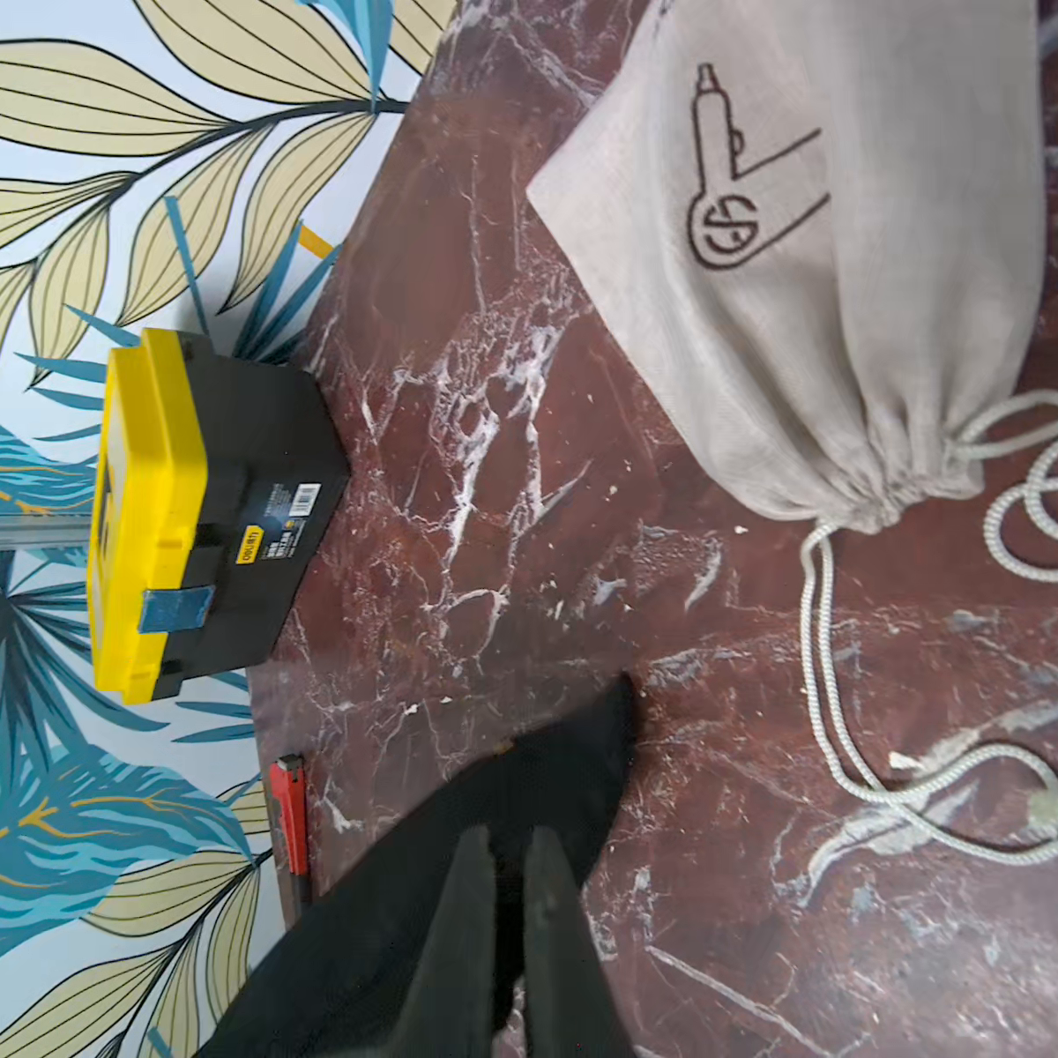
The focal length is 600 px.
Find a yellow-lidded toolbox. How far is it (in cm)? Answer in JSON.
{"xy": [223, 468], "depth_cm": 46.9}
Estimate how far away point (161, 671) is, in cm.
63.1
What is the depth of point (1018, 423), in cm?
19.4
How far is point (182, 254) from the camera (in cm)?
55.3
